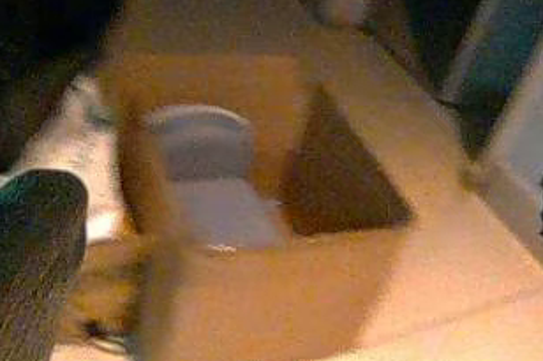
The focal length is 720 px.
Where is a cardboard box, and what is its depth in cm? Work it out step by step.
Pixel: (223, 310)
Endpoints: (138, 222), (397, 192)
Span in the image = √((397 - 138)² + (222 - 192)²) = 261 px
Physical span ≈ 33.2 cm
Depth = focal length · physical span / span in the image = 720 · 33.2 / 261 = 91.6 cm
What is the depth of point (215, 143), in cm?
102.0
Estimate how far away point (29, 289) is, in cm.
7.6
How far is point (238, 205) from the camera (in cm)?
100.3
